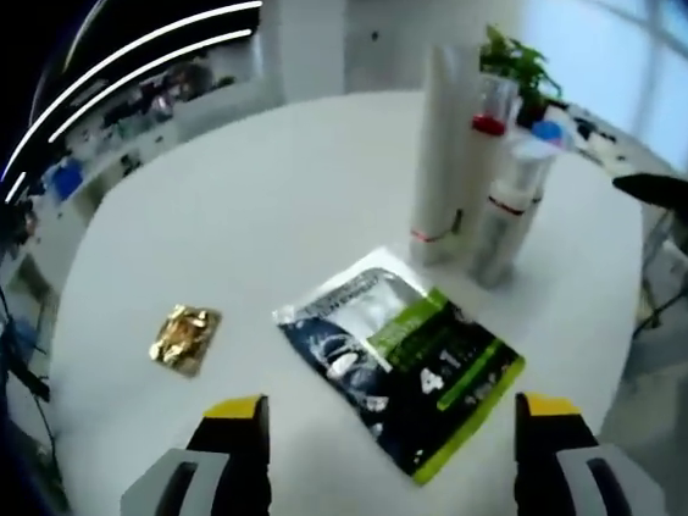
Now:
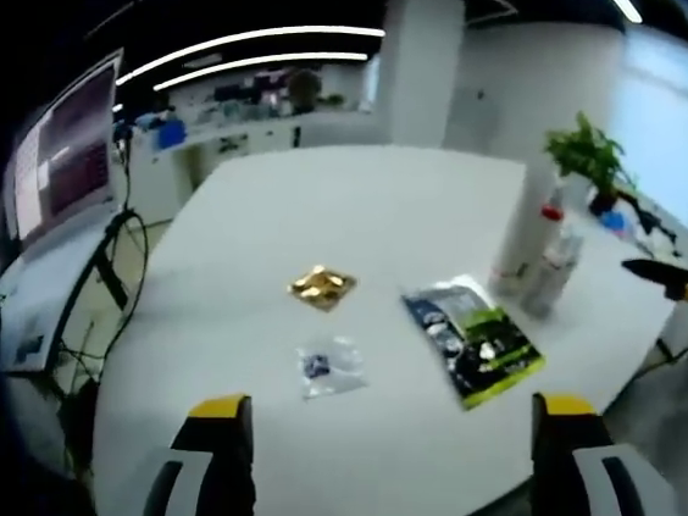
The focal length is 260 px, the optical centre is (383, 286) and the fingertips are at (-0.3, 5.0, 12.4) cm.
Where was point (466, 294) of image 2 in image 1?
[379, 283]
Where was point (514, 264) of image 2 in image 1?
[443, 219]
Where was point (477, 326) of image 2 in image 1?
[408, 337]
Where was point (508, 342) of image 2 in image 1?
[463, 349]
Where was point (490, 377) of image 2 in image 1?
[447, 423]
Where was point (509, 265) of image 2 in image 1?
[436, 223]
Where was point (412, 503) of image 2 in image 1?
out of view
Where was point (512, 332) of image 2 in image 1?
[464, 325]
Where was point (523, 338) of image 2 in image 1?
[483, 330]
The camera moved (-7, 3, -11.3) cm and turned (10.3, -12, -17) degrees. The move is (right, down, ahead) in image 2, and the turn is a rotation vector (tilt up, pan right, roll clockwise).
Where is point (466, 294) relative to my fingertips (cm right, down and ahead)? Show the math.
Same point in image 1: (379, 283)
Lens distortion: small
Without the rotation = (379, 283) rotated by (-10.3, 12, 17) degrees = (428, 337)
Disparity in y = 337 − 294 = 43 px
Pixels from centre = 337 − 286 = 51 px
Depth = (focal length × move down − pixels from centre × move ahead) ÷ disparity = (260 × 3 − 51 × (-11.3)) ÷ 43 = (780 − (-576.3)) ÷ 43 = 1356.3 ÷ 43 = 31.5 cm
Right of the camera ≈ 10.5 cm
Down from the camera ≈ 1.0 cm
Offset = (right, down, depth) − fingertips = (10.5, 1.0, 31.5) − (-0.3, 5.0, 12.4) = (10.8, -4.0, 19.1) cm
Between the fingers? no
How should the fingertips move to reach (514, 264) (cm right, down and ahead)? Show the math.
Same point in image 1: (443, 219)
Lens distortion: small
Without the rotation = (443, 219) rotated by (-10.3, 12, 17) degrees = (513, 293)
Disparity in y = 293 − 264 = 29 px
Pixels from centre = 293 − 286 = 7 px
Depth = (focal length × move down − pixels from centre × move ahead) ÷ disparity = (260 × 3 − 7 × (-11.3)) ÷ 29 = (780 − (-79.1)) ÷ 29 = 859.1 ÷ 29 = 29.6 cm
Right of the camera ≈ 16.4 cm
Down from the camera ≈ -2.9 cm
Offset = (right, down, depth) − fingertips = (16.4, -2.9, 29.6) − (-0.3, 5.0, 12.4) = (16.7, -7.9, 17.2) cm
Between the fingers? no
